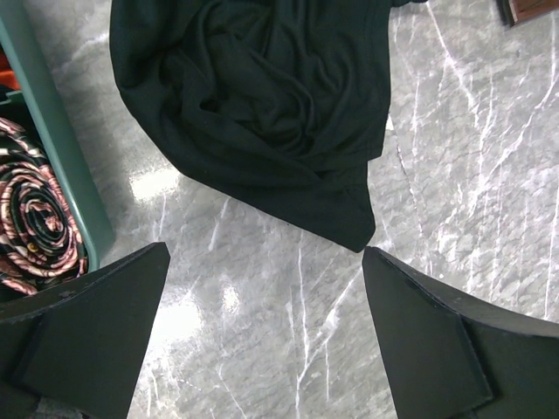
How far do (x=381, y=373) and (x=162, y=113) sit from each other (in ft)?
1.01

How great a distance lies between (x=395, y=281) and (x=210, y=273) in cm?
20.5

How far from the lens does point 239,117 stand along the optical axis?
0.26 meters

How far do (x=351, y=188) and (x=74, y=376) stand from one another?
0.845 ft

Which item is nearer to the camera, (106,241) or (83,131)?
(106,241)

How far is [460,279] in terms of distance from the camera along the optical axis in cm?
34.8

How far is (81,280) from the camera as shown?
0.323 ft

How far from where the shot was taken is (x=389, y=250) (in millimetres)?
326

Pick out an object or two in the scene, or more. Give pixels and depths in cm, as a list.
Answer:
- marble table [288,350]: 31.1 cm
- green tray [61,166]: 18.0 cm
- black cloth [263,96]: 24.5 cm

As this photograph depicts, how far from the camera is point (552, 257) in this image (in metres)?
0.37

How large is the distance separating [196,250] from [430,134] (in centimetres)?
24.1

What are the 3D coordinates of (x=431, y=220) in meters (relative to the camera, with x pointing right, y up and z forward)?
(0.150, -0.009, 0.334)

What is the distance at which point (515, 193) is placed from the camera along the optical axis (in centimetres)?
35.5

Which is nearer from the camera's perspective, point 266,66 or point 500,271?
point 266,66

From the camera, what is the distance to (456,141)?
0.33 metres

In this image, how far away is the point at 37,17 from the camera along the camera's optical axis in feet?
0.80

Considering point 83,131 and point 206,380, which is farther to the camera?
point 206,380

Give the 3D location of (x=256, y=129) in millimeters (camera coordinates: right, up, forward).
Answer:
(-17, 63, 261)
